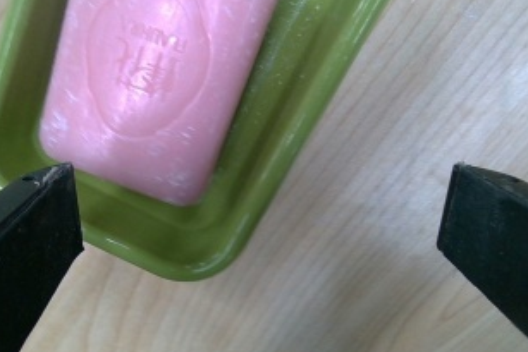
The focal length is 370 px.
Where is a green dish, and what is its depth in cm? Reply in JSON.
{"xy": [181, 242], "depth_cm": 13.2}
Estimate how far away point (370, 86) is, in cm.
13.4
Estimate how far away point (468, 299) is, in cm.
15.6
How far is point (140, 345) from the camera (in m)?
0.177
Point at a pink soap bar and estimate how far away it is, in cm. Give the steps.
Location: (165, 23)
Opposite edges: (63, 23), (242, 90)
Size in pixels = √((242 - 63)² + (90 - 23)²) = 191 px
True size ≈ 5.1 cm
Distance from the camera = focal length · true size / size in pixels = 370 · 5.1 / 191 = 9.9 cm
